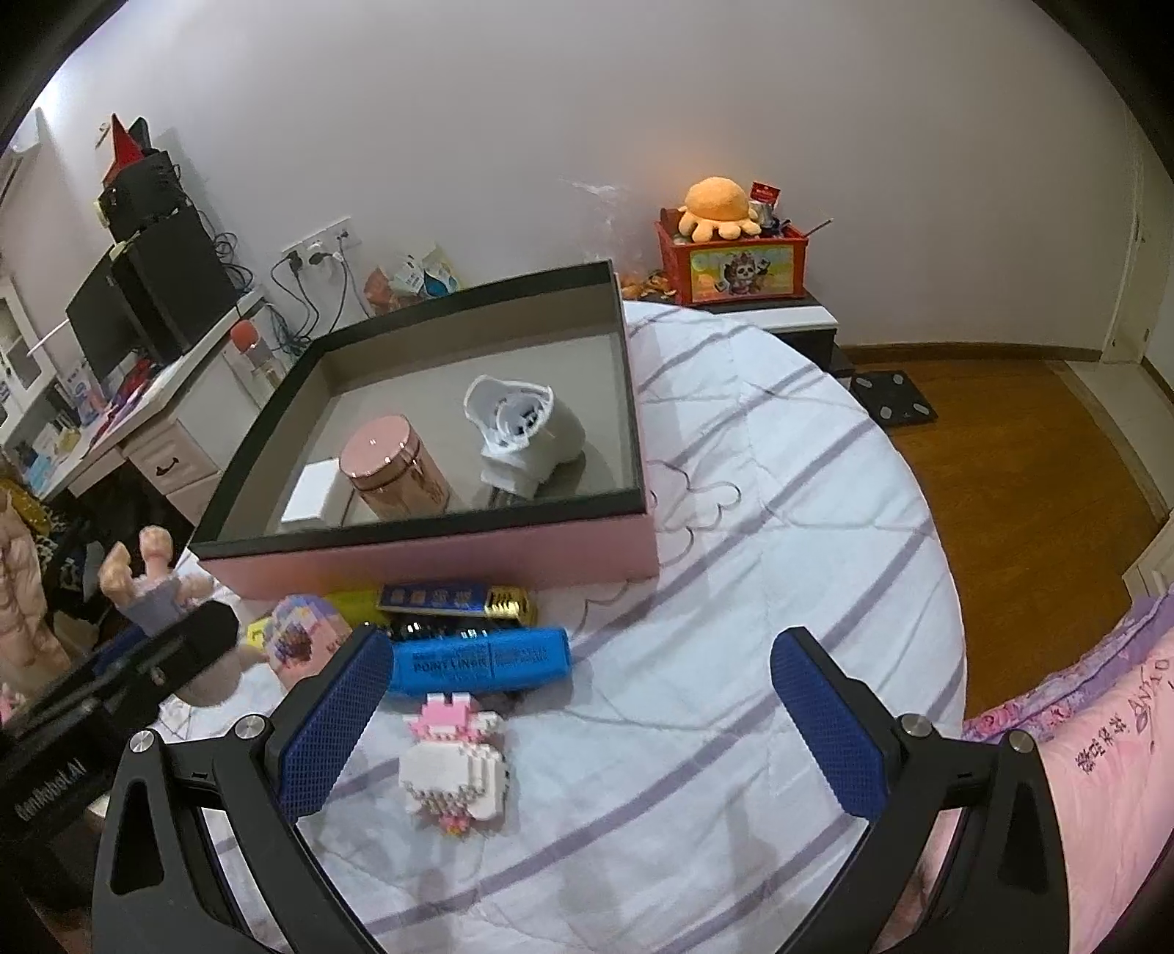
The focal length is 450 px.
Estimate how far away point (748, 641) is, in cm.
17.5
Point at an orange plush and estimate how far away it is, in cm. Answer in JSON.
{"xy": [715, 203], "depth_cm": 80.0}
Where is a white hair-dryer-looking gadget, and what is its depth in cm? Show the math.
Location: (552, 439)
Edge pixels: (470, 385), (552, 472)
Apparent size = sqrt((552 - 470)^2 + (472 - 385)^2) = 120 px
Real size: about 6.4 cm
Distance = focal length * real size / apparent size = 450 * 6.4 / 120 = 24.0 cm
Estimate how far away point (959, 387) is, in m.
1.18
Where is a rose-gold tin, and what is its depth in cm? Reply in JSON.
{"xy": [385, 459], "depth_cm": 21.3}
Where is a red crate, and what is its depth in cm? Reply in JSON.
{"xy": [743, 269], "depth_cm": 87.9}
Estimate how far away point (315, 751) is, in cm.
6.6
